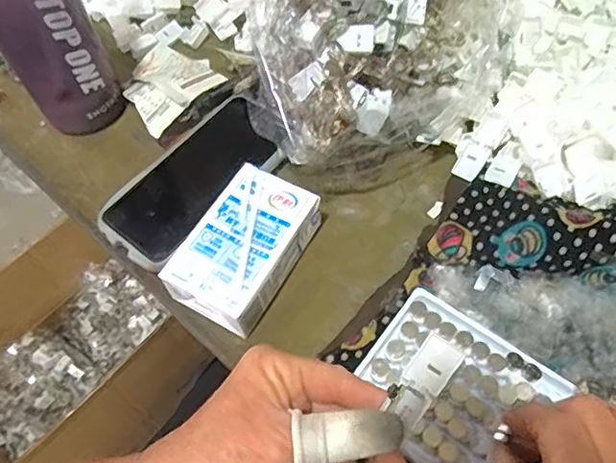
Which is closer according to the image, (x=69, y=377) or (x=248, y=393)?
(x=248, y=393)

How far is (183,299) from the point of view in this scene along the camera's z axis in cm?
37.6

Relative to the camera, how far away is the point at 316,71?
1.296 feet

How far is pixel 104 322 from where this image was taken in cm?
94.9

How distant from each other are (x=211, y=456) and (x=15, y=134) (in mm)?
366

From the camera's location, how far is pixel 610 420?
245mm

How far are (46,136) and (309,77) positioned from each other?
0.248m

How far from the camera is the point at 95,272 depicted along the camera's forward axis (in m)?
0.974

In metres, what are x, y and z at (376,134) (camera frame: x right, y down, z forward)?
(0.052, -0.074, 0.404)

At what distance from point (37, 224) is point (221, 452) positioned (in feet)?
4.002

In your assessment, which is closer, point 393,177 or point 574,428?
point 574,428

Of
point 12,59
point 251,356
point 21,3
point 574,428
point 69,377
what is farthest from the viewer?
point 69,377

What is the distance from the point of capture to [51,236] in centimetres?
89.4

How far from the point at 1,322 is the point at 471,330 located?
840 mm

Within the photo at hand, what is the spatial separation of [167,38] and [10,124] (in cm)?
16.6

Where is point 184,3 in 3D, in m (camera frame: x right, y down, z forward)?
(-0.125, -0.231, 0.543)

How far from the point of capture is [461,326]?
34.6 centimetres

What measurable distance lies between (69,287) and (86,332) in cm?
8.9

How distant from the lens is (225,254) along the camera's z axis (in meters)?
0.362

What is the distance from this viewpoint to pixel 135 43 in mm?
522

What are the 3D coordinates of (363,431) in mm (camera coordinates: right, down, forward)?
(27, 96, 257)

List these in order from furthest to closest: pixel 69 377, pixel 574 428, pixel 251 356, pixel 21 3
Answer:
pixel 69 377
pixel 21 3
pixel 251 356
pixel 574 428
